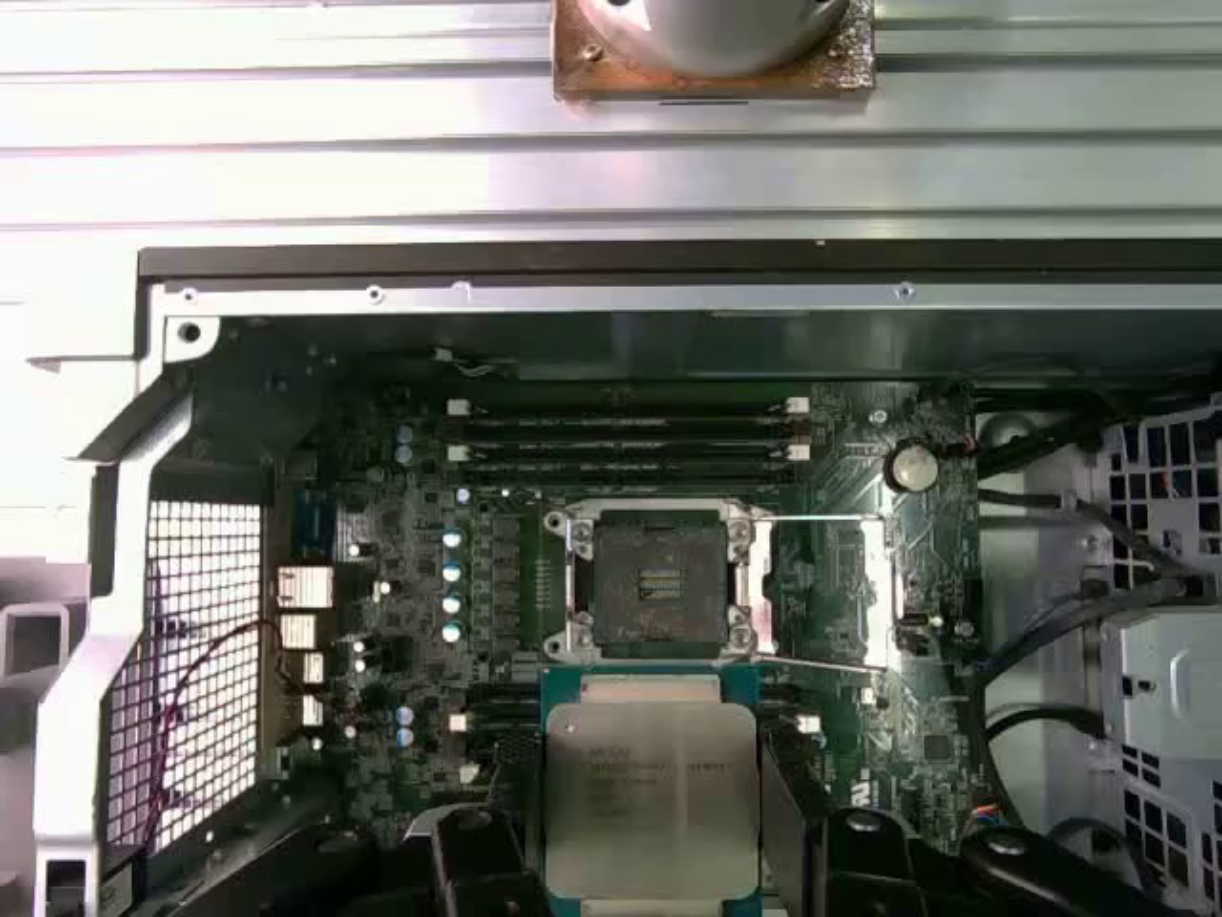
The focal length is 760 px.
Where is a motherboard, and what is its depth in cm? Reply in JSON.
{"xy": [506, 530], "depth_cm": 33.7}
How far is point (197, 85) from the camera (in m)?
0.373
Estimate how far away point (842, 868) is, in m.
0.098
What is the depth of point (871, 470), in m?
0.340
